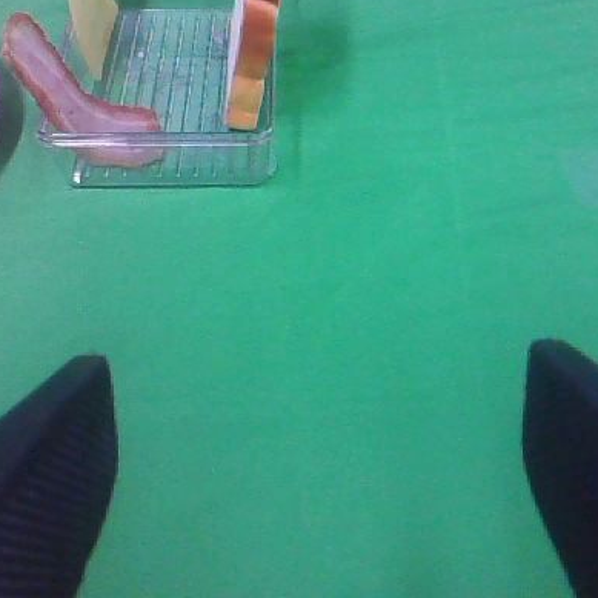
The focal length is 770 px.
Determine the left-right offset of the bacon strip at <73, 109> from the fingertips. I need it in m. Use signs: + is right. -0.131
Would moving the gripper 0.2 m in its pointing direction leave it still before the bacon strip at <73, 109>? Yes.
